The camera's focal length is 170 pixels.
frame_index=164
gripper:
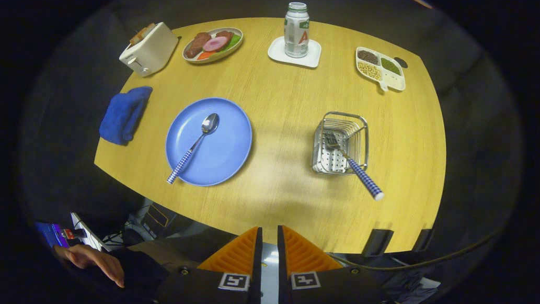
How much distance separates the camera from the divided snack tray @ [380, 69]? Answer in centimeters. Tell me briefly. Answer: Close to 34.6 centimetres.
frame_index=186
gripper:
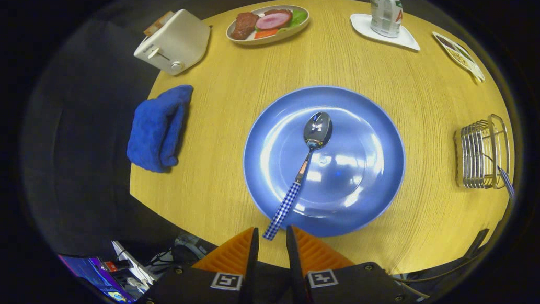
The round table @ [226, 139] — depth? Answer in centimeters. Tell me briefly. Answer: It's about 28.7 centimetres away.
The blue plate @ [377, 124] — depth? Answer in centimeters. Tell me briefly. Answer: About 18.9 centimetres.
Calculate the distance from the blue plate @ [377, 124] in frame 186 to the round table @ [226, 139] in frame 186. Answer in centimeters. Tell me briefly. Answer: My estimate is 23.6 centimetres.
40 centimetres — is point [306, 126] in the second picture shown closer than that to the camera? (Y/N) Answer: Y
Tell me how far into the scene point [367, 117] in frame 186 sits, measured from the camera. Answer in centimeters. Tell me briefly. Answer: 19.7 centimetres.
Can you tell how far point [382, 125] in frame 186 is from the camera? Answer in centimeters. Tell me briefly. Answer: Somewhere near 18.3 centimetres.
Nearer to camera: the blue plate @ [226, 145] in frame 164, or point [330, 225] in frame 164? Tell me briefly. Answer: Point [330, 225] in frame 164, I think.
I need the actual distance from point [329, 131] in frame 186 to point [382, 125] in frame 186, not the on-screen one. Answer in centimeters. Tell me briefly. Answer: Roughly 7.3 centimetres in a straight line.
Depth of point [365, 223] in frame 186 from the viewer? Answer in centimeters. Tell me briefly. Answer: Approximately 16.1 centimetres.
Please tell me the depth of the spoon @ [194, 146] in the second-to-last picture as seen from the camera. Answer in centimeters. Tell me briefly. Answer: Its depth is about 34.2 centimetres.
